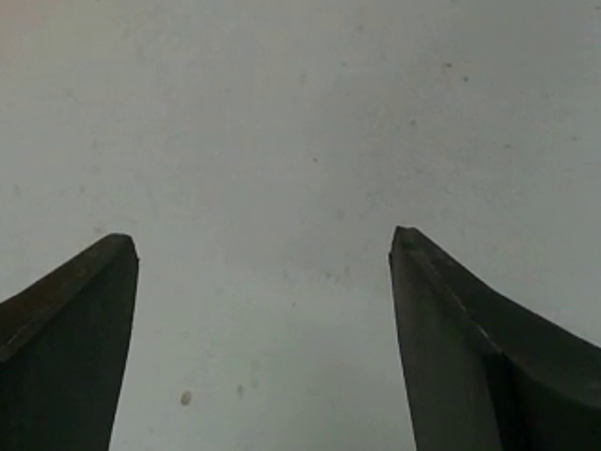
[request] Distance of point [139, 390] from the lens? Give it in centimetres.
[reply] It's roughly 27.8 centimetres from the lens.
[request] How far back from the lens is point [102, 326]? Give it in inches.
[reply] Maybe 4.9 inches.
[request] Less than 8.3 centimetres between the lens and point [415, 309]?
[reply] Nope
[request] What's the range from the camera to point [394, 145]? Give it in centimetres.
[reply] The depth is 22.0 centimetres.
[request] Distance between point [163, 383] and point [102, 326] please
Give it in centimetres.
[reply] 15.3 centimetres or so.
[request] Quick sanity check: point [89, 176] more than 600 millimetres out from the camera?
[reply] Nope
